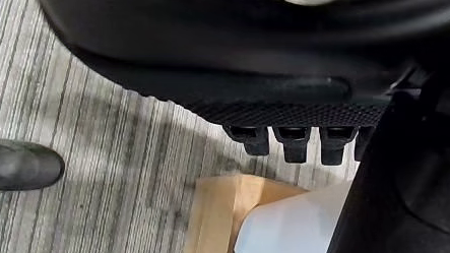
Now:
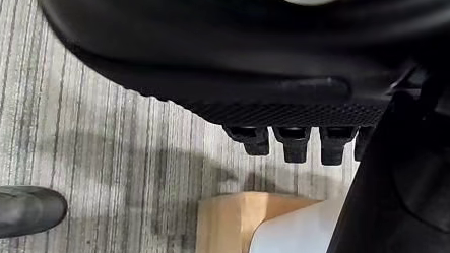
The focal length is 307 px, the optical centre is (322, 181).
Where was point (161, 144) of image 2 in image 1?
[165, 118]
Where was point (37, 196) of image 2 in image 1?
[35, 153]
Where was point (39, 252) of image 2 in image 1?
[30, 209]
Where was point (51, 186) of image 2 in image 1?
[50, 145]
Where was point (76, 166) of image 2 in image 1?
[78, 128]
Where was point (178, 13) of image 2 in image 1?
on the gripper
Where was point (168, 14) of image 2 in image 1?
on the gripper
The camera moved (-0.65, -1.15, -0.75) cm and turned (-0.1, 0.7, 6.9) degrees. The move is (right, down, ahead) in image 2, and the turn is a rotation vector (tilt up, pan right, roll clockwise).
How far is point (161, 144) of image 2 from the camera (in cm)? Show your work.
In image 1: (165, 118)
Lens distortion: small
Without the rotation = (165, 118) rotated by (0.1, -0.7, -6.9) degrees = (154, 137)
Parallax in x = 154 - 161 = -7 px, too small to triangulate
Estimated depth ~ 49.0 cm
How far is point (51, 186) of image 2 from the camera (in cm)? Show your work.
In image 1: (50, 145)
Lens distortion: small
Without the rotation = (50, 145) rotated by (0.1, -0.7, -6.9) degrees = (41, 178)
Parallax in x = 41 - 51 = -10 px
Pixels from centre = 41 - 322 = -281 px
Depth = (focal length * move right - pixels from centre * move ahead) / parallax = (307 * (-0.65) - (-281) * (-0.75)) / (-10) = (-199.55 - 210.75) / (-10) = -410.3 / (-10) = 41.0 cm
